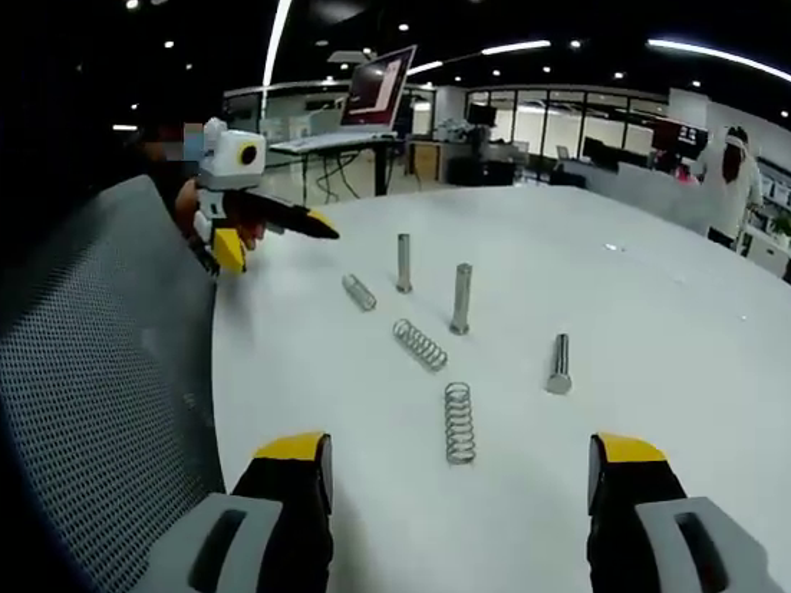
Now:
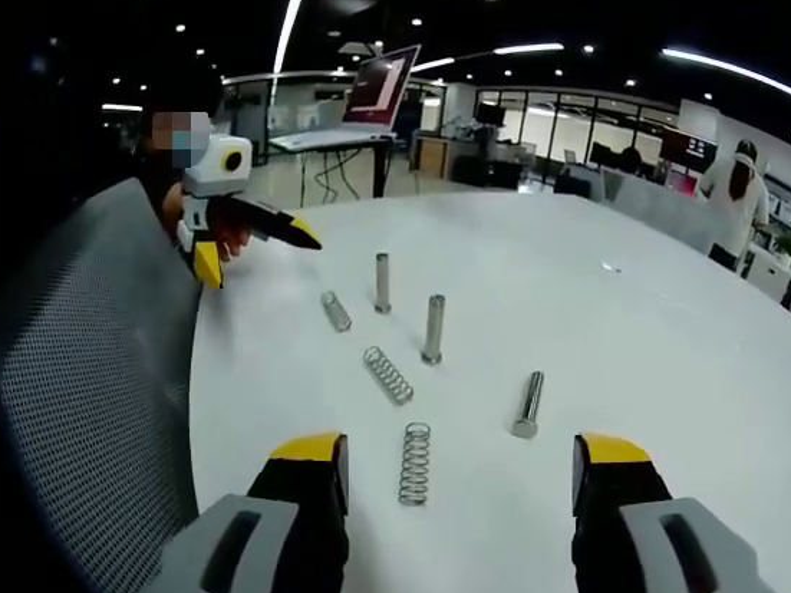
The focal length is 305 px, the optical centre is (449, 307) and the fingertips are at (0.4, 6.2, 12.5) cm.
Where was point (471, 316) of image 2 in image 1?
[490, 295]
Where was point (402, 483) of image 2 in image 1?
[448, 441]
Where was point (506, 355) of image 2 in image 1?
[529, 323]
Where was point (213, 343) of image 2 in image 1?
[233, 332]
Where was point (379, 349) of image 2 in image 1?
[408, 321]
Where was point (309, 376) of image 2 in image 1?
[338, 352]
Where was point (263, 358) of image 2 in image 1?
[288, 339]
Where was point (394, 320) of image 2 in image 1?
[416, 299]
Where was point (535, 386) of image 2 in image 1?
[562, 347]
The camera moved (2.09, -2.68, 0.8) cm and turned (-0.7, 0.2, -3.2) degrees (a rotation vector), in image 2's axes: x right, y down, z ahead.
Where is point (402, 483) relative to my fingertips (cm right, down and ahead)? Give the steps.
Match in image 1: (448, 441)
Lens distortion: too large to triangulate
Depth ≈ 15.4 cm
Right of the camera ≈ -2.7 cm
Down from the camera ≈ 10.2 cm
From the fingertips = (right, down, depth) − fingertips = (-2.7, 10.2, 15.4) − (0.4, 6.2, 12.5) = (-3.1, 4.0, 2.9) cm
Would the fingertips close on that exact spot? no
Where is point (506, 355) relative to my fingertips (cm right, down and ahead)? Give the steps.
Match in image 1: (529, 323)
Lens distortion: small
Without the rotation = (529, 323) rotated by (0.7, -0.2, 3.2) degrees = (527, 324)
Disparity in y = 324 − 355 = -31 px
Pixels from centre = 324 − 307 = 17 px
Depth = (focal length × move down − pixels from centre × move ahead) / disparity = (305 × (-2.68) − 17 × 0.8) / (-31) = (-817.4 − 13.6) / (-31) = -831 / (-31) = 26.8 cm
Right of the camera = (x − centre x) × depth / focal length = (506 − 449) × 26.8 / 305 = 5.0 cm
Down from the camera = (y − centre y) × depth / focal length = (355 − 307) × 26.8 / 305 = 4.2 cm
From the fingertips = (right, down, depth) − fingertips = (5.0, 4.2, 26.8) − (0.4, 6.2, 12.5) = (4.6, -2.0, 14.3) cm
Would the fingertips close on that exact spot? no
